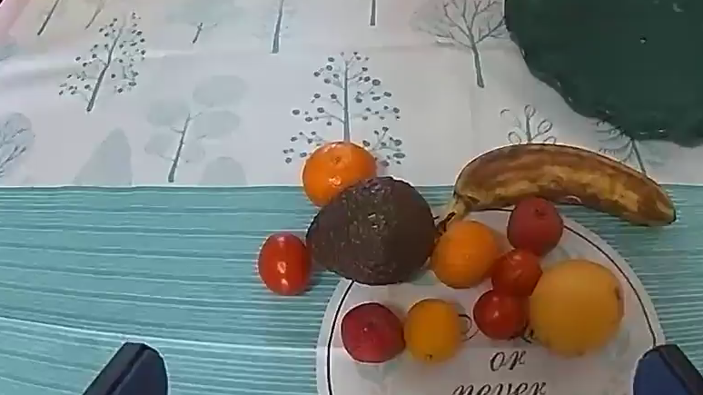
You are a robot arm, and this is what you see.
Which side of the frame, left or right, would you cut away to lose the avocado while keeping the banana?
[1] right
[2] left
[2] left
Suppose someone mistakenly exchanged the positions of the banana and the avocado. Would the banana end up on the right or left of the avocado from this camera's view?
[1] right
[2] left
[2] left
